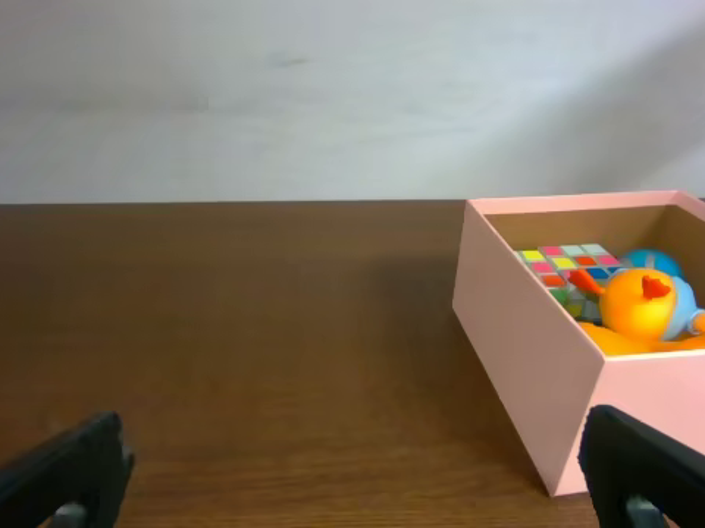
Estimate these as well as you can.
Query: Which is closest to the camera between the spot at pixel <169, 483> and the spot at pixel <475, 231>?
(A) the spot at pixel <475, 231>
(B) the spot at pixel <169, 483>
Result: B
Query: Note to self: check how much farther the spot at pixel <451, 219> is from the camera than the spot at pixel <246, 437>.
(A) 28.0 cm
(B) 52.0 cm
Result: A
Query: Need to know if the spot at pixel <406, 178> is further from the camera than the spot at pixel <207, 405>.
(A) Yes
(B) No
Result: A
Query: Distance between the spot at pixel <246, 437> and the spot at pixel <406, 178> please
(A) 41.1 cm
(B) 72.8 cm
(C) 23.2 cm
Result: A
Query: Not the pixel distance, the real one: how far is the spot at pixel <169, 483> from the spot at pixel <207, 405>?
(A) 1.4 cm
(B) 6.1 cm
(C) 2.9 cm
Result: B
